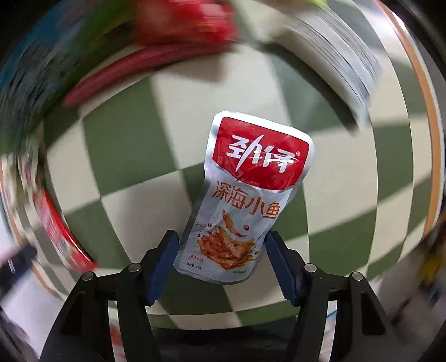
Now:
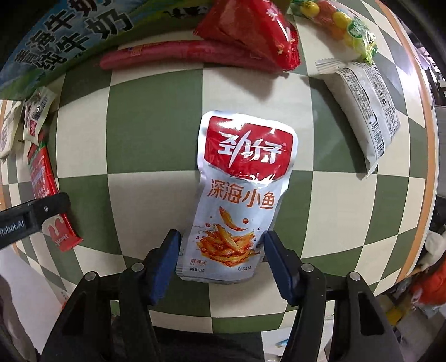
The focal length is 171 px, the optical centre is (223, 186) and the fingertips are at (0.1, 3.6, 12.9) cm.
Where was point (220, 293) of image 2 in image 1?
[234, 287]
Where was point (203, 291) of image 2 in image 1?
[215, 288]
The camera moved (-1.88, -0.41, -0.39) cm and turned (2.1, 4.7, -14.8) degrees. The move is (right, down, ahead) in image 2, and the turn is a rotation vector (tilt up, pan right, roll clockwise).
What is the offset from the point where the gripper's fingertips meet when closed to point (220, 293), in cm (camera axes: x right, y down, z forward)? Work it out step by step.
Match in image 1: (234, 287)
Lens distortion: too large to triangulate
Estimated depth ≈ 12.6 cm
Right of the camera ≈ -0.2 cm
Down from the camera ≈ 9.1 cm
From the fingertips = (right, down, depth) - fingertips = (-0.2, 9.1, 12.6) - (0.1, 3.6, 12.9) = (-0.3, 5.5, -0.3) cm
Would the fingertips close on that exact spot? no
